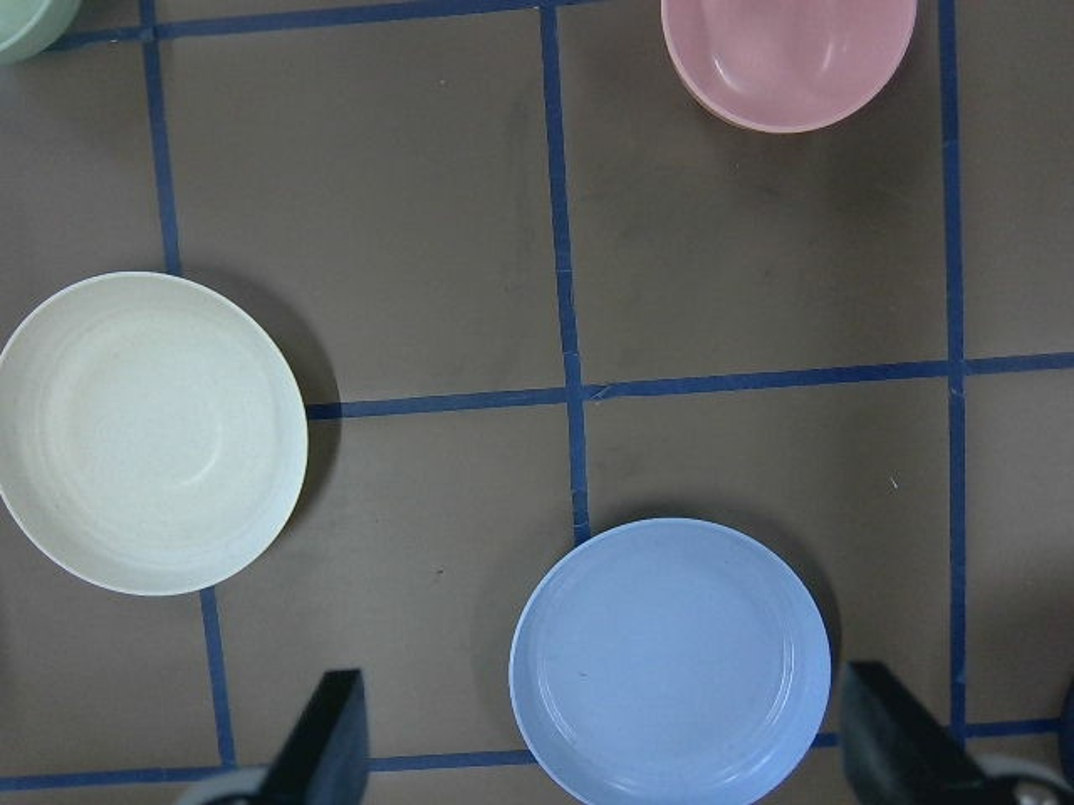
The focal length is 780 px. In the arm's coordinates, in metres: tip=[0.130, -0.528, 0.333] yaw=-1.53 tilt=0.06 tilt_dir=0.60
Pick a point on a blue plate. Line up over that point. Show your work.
Blue plate: pixel (673, 663)
Going straight down, the gripper lands at: (577, 470)
Offset right in the image ≈ 0.062 m
Offset up in the image ≈ -0.130 m
Image right, in the arm's axes = (cos(yaw), sin(yaw)) = (cos(-1.53), sin(-1.53)) = (0.041, -0.999)
Image up, in the arm's axes = (-sin(yaw), cos(yaw)) = (0.999, 0.041)
Move = offset right × image right + offset up × image up = 0.062 × (0.041, -0.999) + (-0.130) × (0.999, 0.041) = (-0.127, -0.067) m
Goal = tip + move = (0.130, -0.528) + (-0.127, -0.067) = (0.003, -0.595) m
Length of the move = √((-0.127)² + (-0.067)²) = 0.144 m
Lined up before the move (within 0.02 m)? 0.144 ≥ 0.02, so no
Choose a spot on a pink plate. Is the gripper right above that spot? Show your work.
Pink plate: pixel (774, 66)
Going straight down, the gripper lands at: (577, 470)
Offset right in the image ≈ 0.121 m
Offset up in the image ≈ 0.245 m
Image right, in the arm's axes = (cos(yaw), sin(yaw)) = (cos(-1.53), sin(-1.53)) = (0.041, -0.999)
Image up, in the arm's axes = (-sin(yaw), cos(yaw)) = (0.999, 0.041)
Move = offset right × image right + offset up × image up = 0.121 × (0.041, -0.999) + 0.245 × (0.999, 0.041) = (0.250, -0.111) m
Goal = tip + move = (0.130, -0.528) + (0.250, -0.111) = (0.380, -0.639) m
Length of the move = √(0.250² + (-0.111)²) = 0.274 m
Lined up (within 0.02 m)? 0.274 ≥ 0.02, so no
